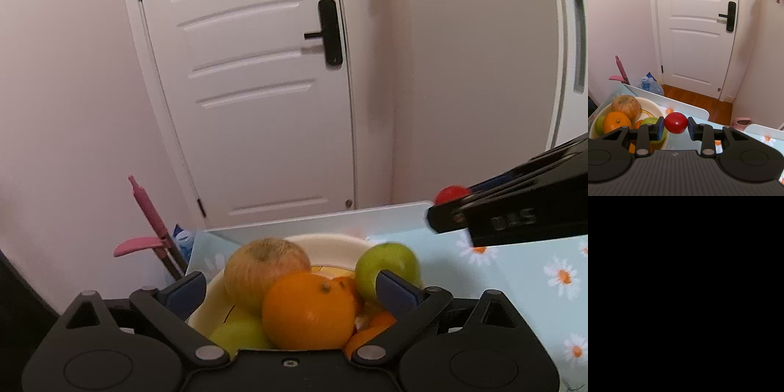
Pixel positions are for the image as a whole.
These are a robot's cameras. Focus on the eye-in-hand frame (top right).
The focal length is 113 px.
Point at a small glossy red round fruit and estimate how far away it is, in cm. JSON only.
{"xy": [675, 122], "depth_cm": 12.9}
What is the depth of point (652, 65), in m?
1.29
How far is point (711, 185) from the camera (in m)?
0.03
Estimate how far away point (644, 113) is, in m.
0.29
